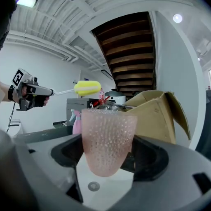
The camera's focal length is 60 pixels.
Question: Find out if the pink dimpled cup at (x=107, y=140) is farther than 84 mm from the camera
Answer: no

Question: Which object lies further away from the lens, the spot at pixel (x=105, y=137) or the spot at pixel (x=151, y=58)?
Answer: That would be the spot at pixel (x=151, y=58).

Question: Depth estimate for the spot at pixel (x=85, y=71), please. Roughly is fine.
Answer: I'd say 2455 mm.

